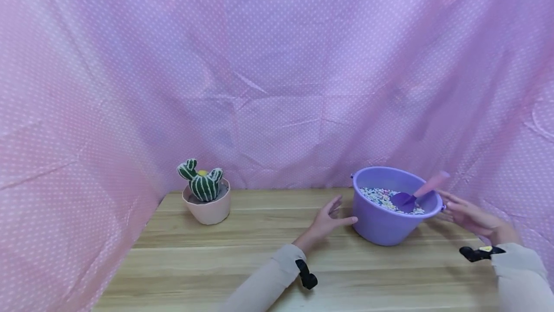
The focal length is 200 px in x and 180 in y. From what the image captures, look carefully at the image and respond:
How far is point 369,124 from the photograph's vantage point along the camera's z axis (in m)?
0.63

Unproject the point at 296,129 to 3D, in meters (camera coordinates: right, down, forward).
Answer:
(0.052, -0.094, 0.627)

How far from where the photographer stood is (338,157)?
0.68 meters

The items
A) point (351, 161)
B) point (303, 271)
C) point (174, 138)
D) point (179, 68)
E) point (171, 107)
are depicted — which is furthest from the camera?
point (351, 161)

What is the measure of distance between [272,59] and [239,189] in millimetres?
507

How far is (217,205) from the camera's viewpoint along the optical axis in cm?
57.8

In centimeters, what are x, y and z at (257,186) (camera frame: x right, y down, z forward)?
(-8.4, 12.5, 76.3)

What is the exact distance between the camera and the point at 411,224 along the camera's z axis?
0.49 metres

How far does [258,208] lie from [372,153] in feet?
1.45

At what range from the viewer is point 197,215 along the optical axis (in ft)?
1.95

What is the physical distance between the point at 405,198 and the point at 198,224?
61.5cm

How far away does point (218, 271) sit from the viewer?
0.50 meters

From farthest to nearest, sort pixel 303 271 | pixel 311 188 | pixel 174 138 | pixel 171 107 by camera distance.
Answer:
pixel 311 188 → pixel 174 138 → pixel 171 107 → pixel 303 271

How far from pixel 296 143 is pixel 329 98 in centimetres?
18.0

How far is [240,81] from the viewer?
0.53 metres

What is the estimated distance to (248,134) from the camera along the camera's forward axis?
24.75 inches

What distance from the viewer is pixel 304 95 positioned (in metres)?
0.57

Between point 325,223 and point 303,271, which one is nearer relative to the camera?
point 303,271

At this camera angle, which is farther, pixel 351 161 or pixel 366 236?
pixel 351 161

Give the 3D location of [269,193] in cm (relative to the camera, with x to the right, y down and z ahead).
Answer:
(-3.9, 15.5, 75.6)

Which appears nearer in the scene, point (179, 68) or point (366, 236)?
point (179, 68)

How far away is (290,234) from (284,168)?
236 mm

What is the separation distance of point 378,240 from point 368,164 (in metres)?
0.28
